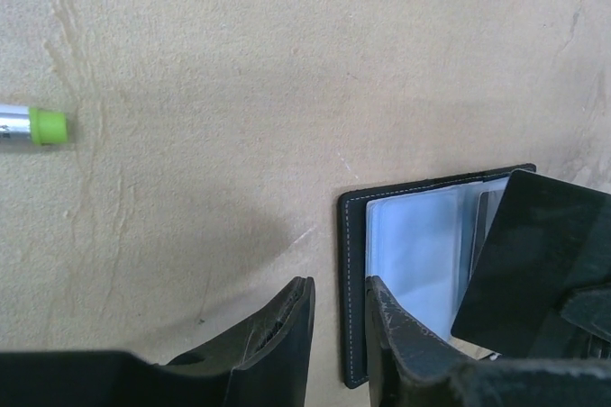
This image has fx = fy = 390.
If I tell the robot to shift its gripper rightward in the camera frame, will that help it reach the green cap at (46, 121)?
no
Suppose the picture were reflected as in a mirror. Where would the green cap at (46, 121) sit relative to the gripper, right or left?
right
